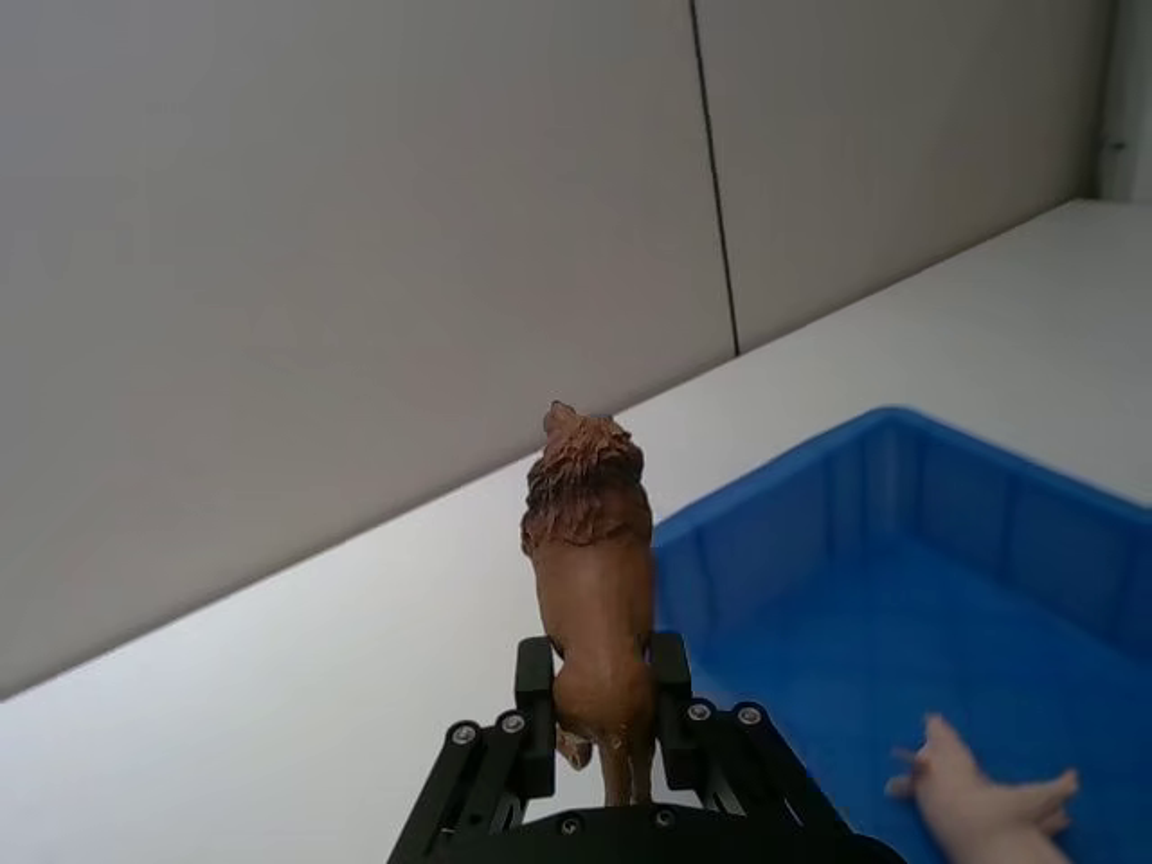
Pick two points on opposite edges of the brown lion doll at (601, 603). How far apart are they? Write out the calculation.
Real span ≈ 2.7 cm
Edge pixels: (539, 604), (653, 603)
Span in the image = √((653 - 539)² + (604 - 603)²) = 114 px
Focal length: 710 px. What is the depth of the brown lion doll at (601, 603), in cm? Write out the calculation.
Depth = focal length × real span / span in the image = 710 × 2.7 / 114 = 16.8 cm
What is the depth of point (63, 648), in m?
0.42
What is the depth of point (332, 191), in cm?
40.9
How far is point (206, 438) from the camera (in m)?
0.42
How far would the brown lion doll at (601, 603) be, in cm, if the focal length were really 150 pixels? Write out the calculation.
Depth = focal length × real span / span in the image = 150 × 2.7 / 114 = 3.6 cm
